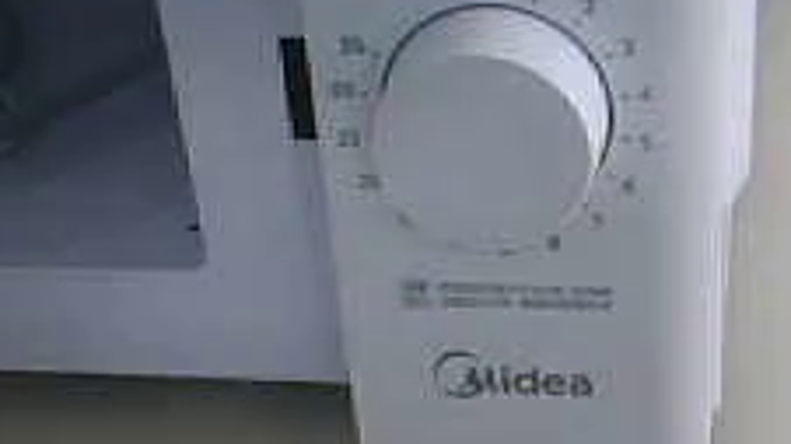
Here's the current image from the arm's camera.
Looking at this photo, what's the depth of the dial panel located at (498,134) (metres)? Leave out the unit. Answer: 0.323
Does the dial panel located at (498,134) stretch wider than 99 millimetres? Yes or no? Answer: no
